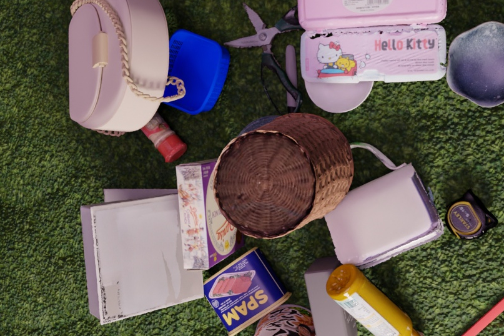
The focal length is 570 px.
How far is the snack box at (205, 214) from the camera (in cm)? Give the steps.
Opposite edges: (198, 161), (209, 268)
True span ~ 15.9 cm
Span in pixels = sqrt((209 - 198)**2 + (268 - 161)**2) = 108 px
Depth = focal length * true span / span in pixels = 570 * 15.9 / 108 = 83.9 cm
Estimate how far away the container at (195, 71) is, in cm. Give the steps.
Opposite edges: (193, 32), (193, 115)
True span ~ 12.7 cm
Span in pixels = 115 - 32 = 83 px
Depth = focal length * true span / span in pixels = 570 * 12.7 / 83 = 87.2 cm
